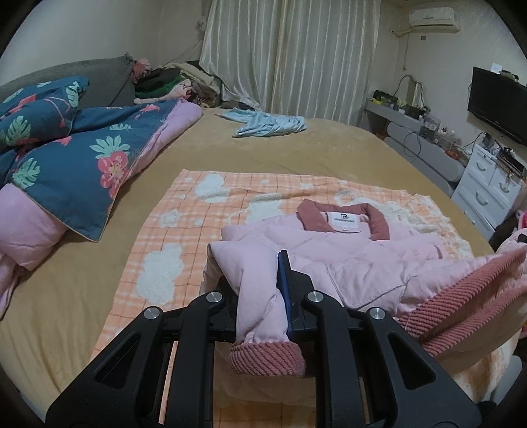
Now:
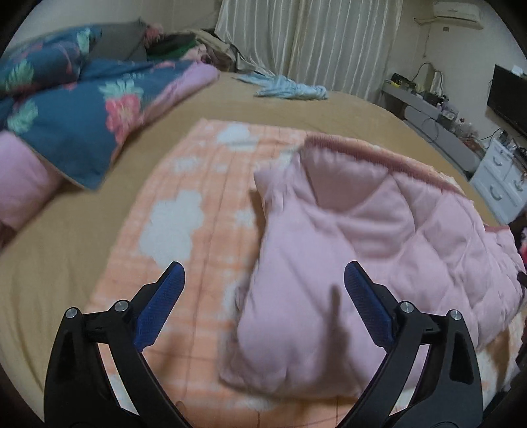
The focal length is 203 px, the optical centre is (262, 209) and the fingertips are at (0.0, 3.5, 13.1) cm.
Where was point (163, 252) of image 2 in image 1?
[154, 294]
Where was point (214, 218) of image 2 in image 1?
[190, 267]
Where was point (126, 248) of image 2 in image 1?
[126, 291]
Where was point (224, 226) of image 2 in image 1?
[197, 273]
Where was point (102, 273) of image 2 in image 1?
[110, 309]
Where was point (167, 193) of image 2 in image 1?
[155, 246]
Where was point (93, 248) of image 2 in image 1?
[101, 290]
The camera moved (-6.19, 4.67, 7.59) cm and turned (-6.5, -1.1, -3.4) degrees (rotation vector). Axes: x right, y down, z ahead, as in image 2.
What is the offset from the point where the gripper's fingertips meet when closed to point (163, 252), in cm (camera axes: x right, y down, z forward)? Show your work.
In image 1: (154, 294)
Lens distortion: too large to triangulate
Depth ≈ 23.4 cm
Right of the camera ≈ -12.7 cm
Down from the camera ≈ 5.5 cm
Offset = (right, down, depth) − fingertips = (-12.7, 5.5, 23.4) − (0.0, 3.5, 13.1) = (-12.7, 2.0, 10.3) cm
Would closing now pinch that exact spot? no
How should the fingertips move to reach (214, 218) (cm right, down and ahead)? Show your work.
In image 1: (190, 267)
Lens distortion: too large to triangulate
Depth ≈ 28.7 cm
Right of the camera ≈ -7.0 cm
Down from the camera ≈ 1.2 cm
Offset = (right, down, depth) − fingertips = (-7.0, 1.2, 28.7) − (0.0, 3.5, 13.1) = (-7.0, -2.3, 15.6) cm
Would closing now pinch that exact spot? no
